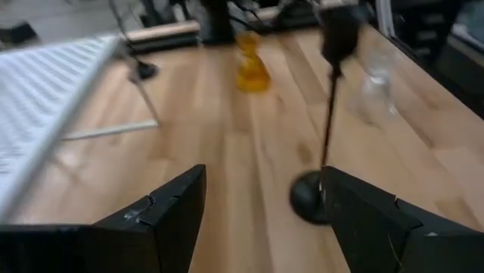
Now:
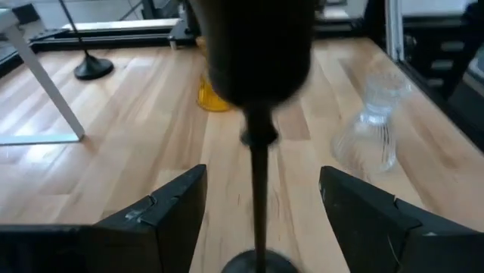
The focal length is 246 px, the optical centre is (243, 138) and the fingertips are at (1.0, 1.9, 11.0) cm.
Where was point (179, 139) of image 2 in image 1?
[233, 115]
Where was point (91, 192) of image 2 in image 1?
[182, 156]
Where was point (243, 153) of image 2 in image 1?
[284, 117]
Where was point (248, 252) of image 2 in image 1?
[305, 174]
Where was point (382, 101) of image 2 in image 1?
[380, 65]
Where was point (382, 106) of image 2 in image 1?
[380, 69]
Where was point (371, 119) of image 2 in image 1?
[373, 80]
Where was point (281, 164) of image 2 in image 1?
[313, 122]
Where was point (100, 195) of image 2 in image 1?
[190, 158]
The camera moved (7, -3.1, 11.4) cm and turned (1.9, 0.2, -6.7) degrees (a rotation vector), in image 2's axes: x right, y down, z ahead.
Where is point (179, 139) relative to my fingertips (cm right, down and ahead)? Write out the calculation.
In image 1: (233, 115)
Lens distortion: small
With the camera's turn undone = (233, 115) rotated by (-1.9, -0.2, 6.7) degrees = (234, 122)
Parallax in x = 234 - 179 = 55 px
Pixels from centre = 234 - 243 = -9 px
Depth = (focal length * move right - pixels from centre * move ahead) / parallax = (246 * 7 - (-9) * 11.4) / 55 = (1722 - (-102.6)) / 55 = 1824.6 / 55 = 33.2 cm
Right of the camera = (x - centre x) * depth / focal length = (179 - 243) * 33.2 / 246 = -8.6 cm
Down from the camera = (y - centre y) * depth / focal length = (139 - 138) * 33.2 / 246 = 0.1 cm
From the fingertips = (right, down, depth) - fingertips = (-8.6, 0.1, 33.2) - (1.0, 1.9, 11.0) = (-9.6, -1.8, 22.2) cm
Between the fingers? no
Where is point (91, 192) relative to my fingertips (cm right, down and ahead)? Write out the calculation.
In image 1: (182, 156)
Lens distortion: small
With the camera's turn undone = (182, 156) rotated by (-1.9, -0.2, 6.7) degrees = (179, 157)
Parallax in x = 179 - 91 = 88 px
Pixels from centre = 179 - 243 = -64 px
Depth = (focal length * move right - pixels from centre * move ahead) / parallax = (246 * 7 - (-64) * 11.4) / 88 = (1722 - (-729.6)) / 88 = 2451.6 / 88 = 27.9 cm
Right of the camera: about -17.6 cm
Down from the camera: about 6.1 cm
From the fingertips = (right, down, depth) - fingertips = (-17.6, 6.1, 27.9) - (1.0, 1.9, 11.0) = (-18.6, 4.2, 16.9) cm
Between the fingers? no
